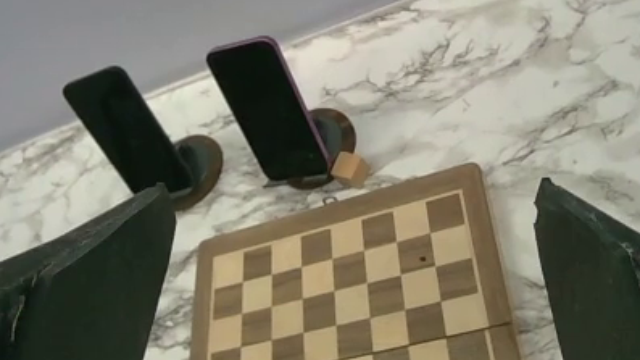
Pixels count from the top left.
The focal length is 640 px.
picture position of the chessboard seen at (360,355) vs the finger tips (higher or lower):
lower
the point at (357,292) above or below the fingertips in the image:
below
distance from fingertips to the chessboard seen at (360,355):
0.395 m
